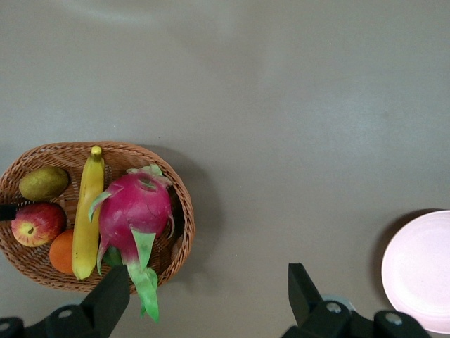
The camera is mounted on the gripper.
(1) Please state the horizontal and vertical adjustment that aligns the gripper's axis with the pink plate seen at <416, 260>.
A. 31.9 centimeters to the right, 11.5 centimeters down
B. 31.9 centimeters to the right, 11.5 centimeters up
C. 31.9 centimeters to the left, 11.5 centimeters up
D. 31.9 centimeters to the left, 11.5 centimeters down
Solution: A
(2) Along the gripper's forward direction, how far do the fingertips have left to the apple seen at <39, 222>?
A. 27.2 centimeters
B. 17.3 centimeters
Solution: A
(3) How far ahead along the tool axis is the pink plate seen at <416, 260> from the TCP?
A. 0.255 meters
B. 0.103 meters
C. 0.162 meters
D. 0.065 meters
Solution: A
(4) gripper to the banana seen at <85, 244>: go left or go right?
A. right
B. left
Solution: B
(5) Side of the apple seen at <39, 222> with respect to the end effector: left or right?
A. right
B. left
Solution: B
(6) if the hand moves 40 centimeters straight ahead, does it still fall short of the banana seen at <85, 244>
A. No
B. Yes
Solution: A
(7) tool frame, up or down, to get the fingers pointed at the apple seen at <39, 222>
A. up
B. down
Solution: B
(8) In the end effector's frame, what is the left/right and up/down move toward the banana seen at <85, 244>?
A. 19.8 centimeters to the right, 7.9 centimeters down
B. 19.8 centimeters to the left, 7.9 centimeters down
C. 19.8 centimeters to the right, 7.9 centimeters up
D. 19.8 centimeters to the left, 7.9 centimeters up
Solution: B
